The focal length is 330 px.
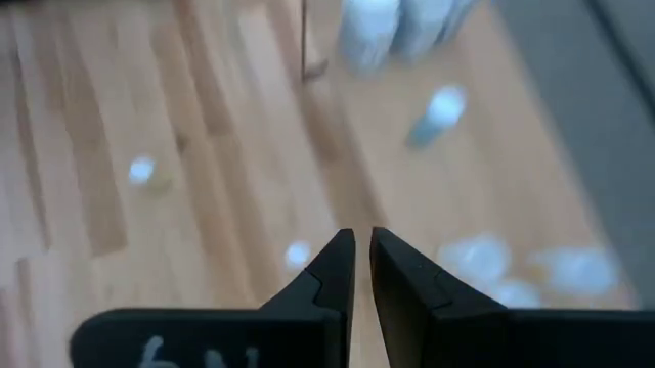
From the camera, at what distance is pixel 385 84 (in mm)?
337

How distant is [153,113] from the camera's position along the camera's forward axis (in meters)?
0.467

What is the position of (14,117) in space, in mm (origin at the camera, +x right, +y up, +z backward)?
(-433, 94, -452)

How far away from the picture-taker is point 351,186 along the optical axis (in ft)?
1.519

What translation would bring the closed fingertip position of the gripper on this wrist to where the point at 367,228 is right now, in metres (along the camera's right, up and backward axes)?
(0.040, -0.039, -0.343)

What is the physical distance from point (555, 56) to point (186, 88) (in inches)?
63.01

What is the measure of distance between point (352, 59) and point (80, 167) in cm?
38.9

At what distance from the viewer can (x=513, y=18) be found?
148.5cm

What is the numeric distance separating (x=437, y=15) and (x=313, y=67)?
24.1 cm

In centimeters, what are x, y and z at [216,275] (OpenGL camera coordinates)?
(-14.6, -11.5, -42.5)

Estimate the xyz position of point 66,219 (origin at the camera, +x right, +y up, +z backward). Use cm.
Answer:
(-34.3, -4.3, -42.7)

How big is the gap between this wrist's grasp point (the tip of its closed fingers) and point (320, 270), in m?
0.036

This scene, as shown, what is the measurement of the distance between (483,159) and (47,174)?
0.538 metres

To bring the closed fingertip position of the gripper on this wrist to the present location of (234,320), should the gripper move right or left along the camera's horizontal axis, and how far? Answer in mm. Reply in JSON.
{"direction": "left", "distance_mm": 21}

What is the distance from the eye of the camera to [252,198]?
17.71 inches

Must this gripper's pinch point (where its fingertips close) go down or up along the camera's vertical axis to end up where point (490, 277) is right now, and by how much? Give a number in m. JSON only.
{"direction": "down", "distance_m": 0.065}

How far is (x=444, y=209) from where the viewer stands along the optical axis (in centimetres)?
31.1

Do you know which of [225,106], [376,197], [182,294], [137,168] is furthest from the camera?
[225,106]

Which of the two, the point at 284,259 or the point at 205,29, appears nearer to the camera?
the point at 284,259

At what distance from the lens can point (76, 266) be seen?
415 millimetres

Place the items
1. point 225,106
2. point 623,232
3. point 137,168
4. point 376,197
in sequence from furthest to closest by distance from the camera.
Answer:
point 623,232 > point 225,106 > point 137,168 > point 376,197

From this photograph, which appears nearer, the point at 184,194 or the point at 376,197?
the point at 376,197

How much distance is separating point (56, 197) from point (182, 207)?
16.3 centimetres

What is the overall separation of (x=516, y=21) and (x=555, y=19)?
0.611 feet

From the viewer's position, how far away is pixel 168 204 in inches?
17.33

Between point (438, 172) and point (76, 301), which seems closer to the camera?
point (438, 172)

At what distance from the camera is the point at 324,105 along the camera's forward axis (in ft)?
1.600
